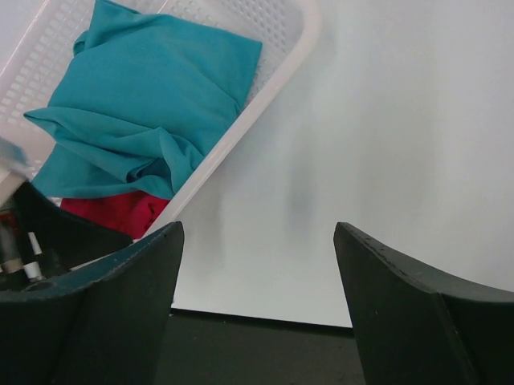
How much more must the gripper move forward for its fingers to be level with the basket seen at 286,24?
28.6 cm
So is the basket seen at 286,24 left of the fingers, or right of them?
Right
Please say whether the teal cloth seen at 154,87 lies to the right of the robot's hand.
No
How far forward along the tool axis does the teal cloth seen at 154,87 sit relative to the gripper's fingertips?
21.1 cm
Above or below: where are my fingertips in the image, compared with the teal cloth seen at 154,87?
Below
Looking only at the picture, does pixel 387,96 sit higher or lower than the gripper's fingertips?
Higher
